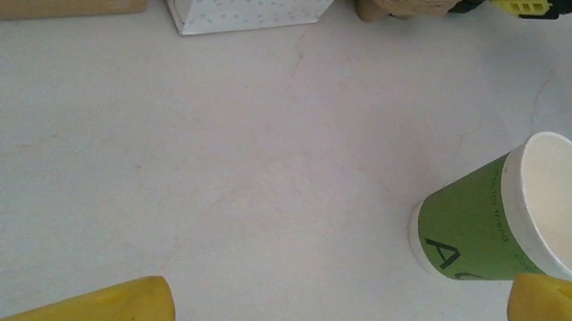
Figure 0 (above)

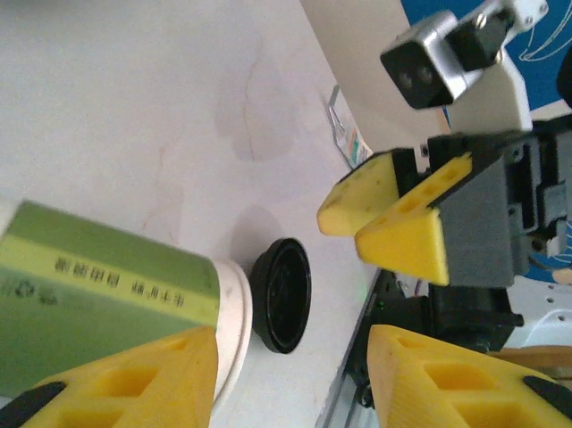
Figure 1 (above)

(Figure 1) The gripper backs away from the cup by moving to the right.
